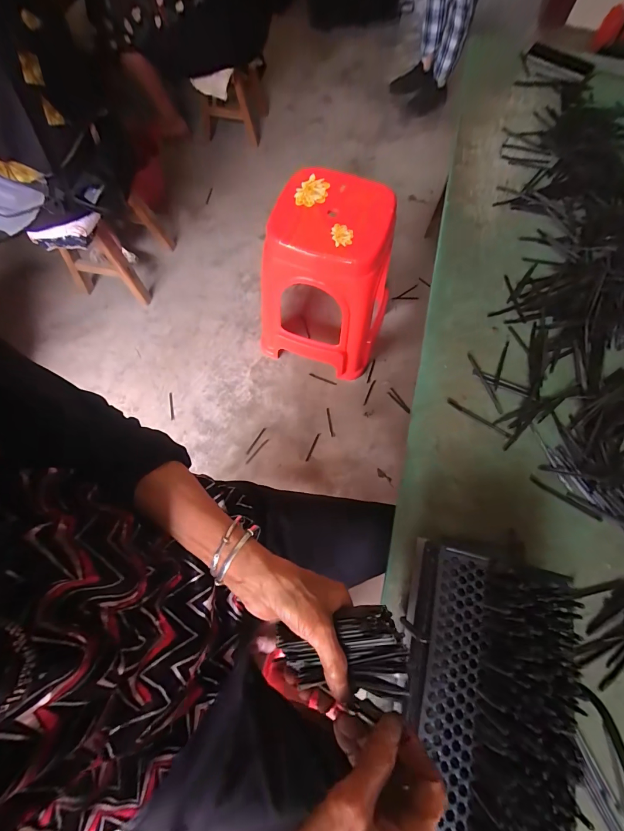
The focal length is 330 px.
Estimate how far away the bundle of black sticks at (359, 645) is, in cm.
30.6
